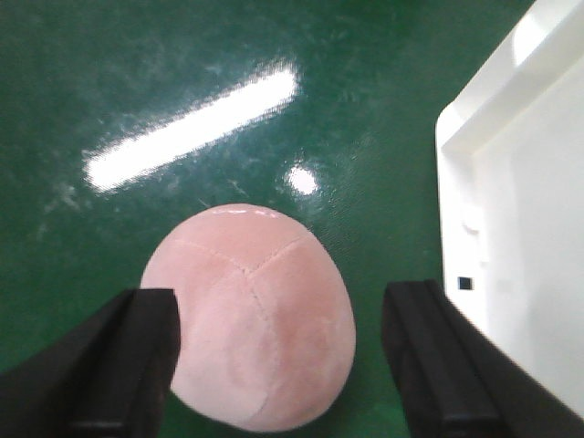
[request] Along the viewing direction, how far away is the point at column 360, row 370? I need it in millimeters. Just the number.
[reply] 233
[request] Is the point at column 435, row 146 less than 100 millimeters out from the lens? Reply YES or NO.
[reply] NO
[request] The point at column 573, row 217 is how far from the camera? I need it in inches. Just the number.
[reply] 7.5
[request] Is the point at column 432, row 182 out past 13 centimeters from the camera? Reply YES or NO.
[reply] YES
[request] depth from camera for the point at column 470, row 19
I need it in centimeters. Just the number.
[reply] 30.2
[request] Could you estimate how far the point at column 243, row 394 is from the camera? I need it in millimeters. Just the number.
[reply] 177
